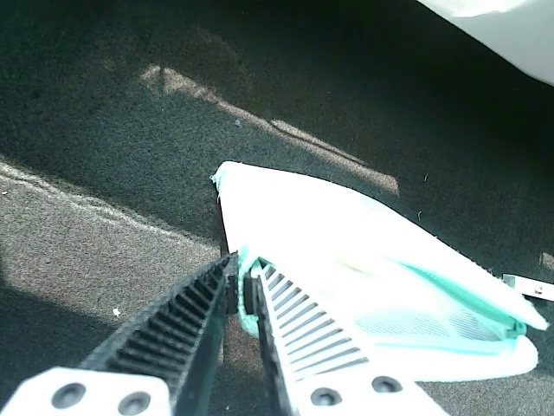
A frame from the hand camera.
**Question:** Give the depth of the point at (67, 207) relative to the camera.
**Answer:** About 28.4 cm

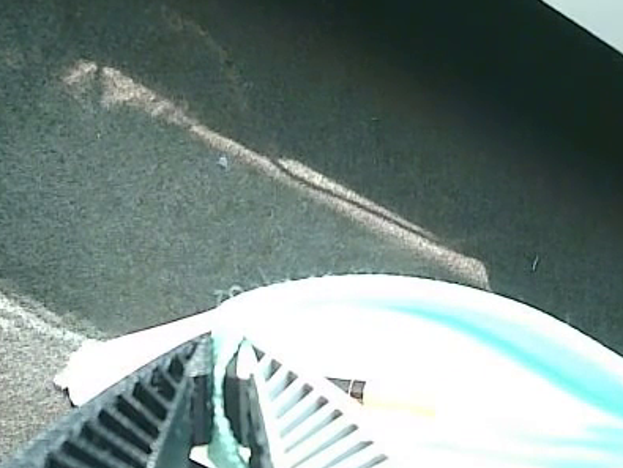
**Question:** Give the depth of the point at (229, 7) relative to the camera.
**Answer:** About 36.1 cm

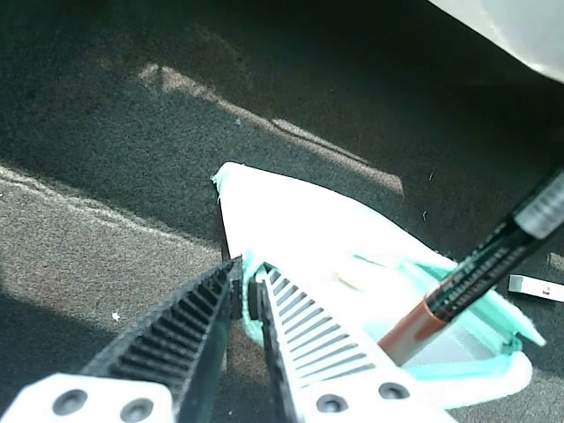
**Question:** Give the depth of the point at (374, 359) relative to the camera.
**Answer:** About 9.1 cm

